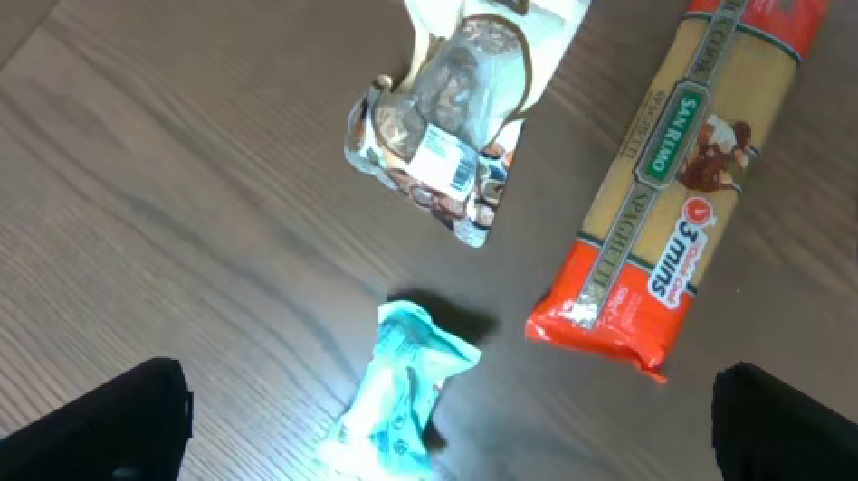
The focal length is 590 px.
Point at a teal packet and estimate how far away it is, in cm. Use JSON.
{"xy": [375, 445], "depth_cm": 37.5}
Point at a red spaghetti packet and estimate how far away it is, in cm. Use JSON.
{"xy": [612, 311], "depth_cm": 38.5}
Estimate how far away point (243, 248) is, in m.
0.45
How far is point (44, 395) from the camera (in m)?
0.44
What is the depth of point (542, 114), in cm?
44.3
